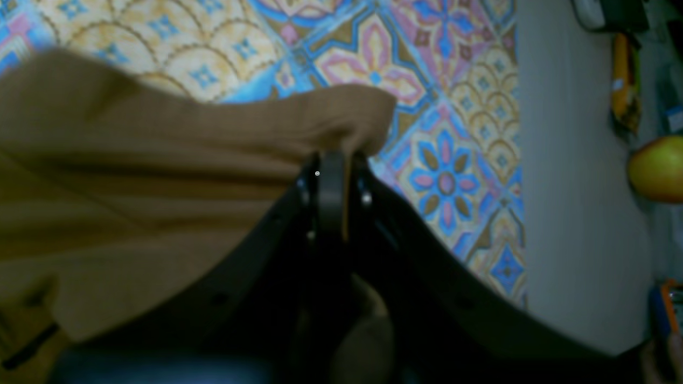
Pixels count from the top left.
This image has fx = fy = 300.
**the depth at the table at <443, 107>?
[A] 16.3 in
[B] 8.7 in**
B

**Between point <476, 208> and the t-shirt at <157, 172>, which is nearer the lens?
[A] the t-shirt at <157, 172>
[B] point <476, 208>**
A

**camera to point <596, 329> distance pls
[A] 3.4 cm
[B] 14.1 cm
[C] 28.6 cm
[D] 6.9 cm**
C

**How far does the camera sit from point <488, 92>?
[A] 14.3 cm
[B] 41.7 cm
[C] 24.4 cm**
C

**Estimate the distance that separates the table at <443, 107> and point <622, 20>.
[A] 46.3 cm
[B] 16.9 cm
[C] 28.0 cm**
C

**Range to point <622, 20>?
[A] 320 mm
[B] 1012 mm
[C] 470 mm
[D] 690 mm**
A

